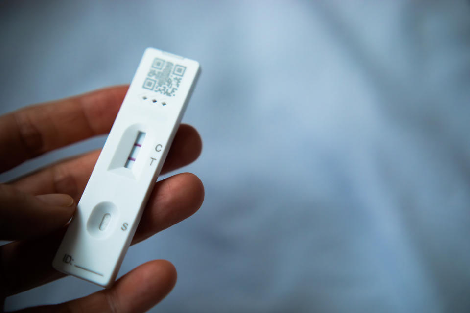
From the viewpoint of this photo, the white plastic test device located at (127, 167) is 18.1 cm away.
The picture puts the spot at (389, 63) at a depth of 23.5 cm.
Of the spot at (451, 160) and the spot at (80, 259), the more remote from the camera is the spot at (451, 160).
